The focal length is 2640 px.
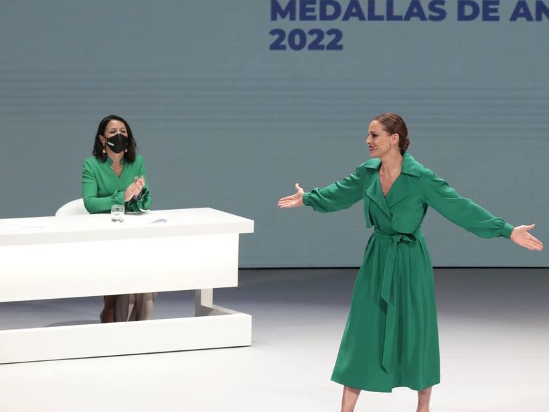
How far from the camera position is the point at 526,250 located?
20678mm

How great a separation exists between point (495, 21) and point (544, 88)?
663mm

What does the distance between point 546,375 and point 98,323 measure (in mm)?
2767

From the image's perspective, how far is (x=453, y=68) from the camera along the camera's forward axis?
800 inches

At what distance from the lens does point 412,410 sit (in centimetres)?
1269

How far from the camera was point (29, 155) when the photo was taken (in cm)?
2007

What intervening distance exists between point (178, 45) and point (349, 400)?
9.02 metres

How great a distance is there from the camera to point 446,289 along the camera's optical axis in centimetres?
1906

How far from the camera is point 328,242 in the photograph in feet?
68.0

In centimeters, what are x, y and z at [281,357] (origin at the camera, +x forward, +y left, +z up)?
(1480, -4, -85)

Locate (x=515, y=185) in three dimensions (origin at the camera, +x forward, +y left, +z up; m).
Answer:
(20.59, -1.88, 0.16)

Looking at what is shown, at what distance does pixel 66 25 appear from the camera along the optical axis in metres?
19.9

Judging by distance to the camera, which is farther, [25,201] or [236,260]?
[25,201]

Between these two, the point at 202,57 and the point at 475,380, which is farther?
the point at 202,57

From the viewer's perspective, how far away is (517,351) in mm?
15215

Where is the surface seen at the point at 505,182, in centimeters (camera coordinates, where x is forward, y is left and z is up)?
(2056, -180, 18)

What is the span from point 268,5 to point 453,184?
2044 mm

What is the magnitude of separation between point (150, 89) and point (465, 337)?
16.2 feet

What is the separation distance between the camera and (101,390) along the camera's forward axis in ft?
43.4

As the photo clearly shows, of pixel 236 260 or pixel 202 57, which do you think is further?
pixel 202 57

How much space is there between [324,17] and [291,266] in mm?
2062
